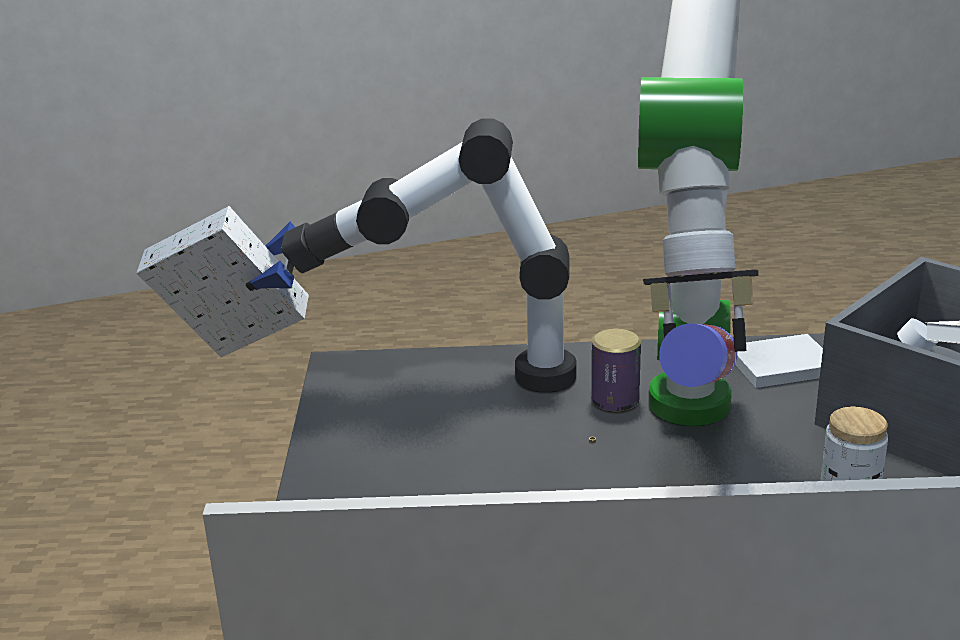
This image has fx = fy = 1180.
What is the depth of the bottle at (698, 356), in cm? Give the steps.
Actual span: about 5.8 cm
Edges: (698, 324), (698, 385)
Apparent span = 385 - 324 = 61 px
Distance = focal length * actual span / apparent span = 1180 * 5.8 / 61 = 112.2 cm
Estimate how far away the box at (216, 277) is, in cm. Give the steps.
Actual span: about 21.8 cm
Edges: (177, 233), (268, 335)
Apparent span = sqrt((268 - 177)^2 + (335 - 233)^2) = 137 px
Distance = focal length * actual span / apparent span = 1180 * 21.8 / 137 = 187.8 cm
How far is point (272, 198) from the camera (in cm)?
400.9
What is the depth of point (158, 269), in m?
1.822
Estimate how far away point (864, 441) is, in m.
1.456
